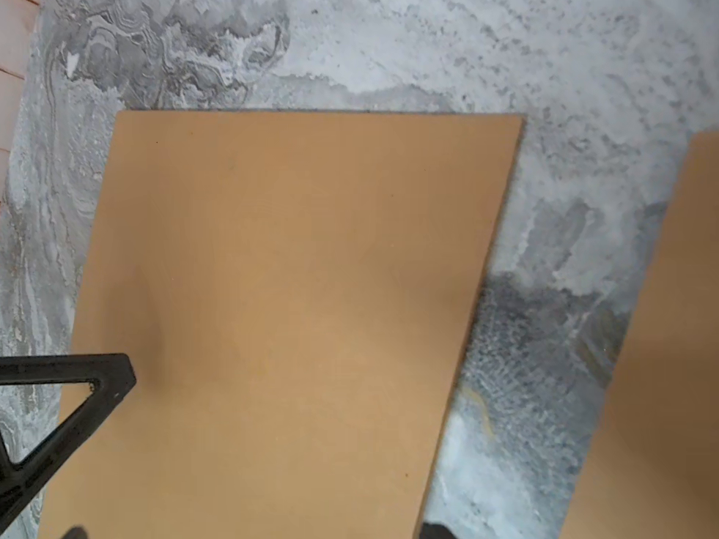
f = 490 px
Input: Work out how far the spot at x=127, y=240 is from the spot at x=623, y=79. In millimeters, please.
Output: 243
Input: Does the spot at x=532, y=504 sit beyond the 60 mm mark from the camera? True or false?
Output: true
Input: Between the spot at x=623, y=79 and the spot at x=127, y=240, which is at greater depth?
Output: spot at x=127, y=240
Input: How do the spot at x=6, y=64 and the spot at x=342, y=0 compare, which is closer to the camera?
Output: spot at x=342, y=0
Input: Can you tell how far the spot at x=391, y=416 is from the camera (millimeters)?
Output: 167
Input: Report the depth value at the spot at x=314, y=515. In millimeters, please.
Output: 180
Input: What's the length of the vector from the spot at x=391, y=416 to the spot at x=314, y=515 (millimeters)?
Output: 49
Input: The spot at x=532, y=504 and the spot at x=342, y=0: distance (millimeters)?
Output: 176
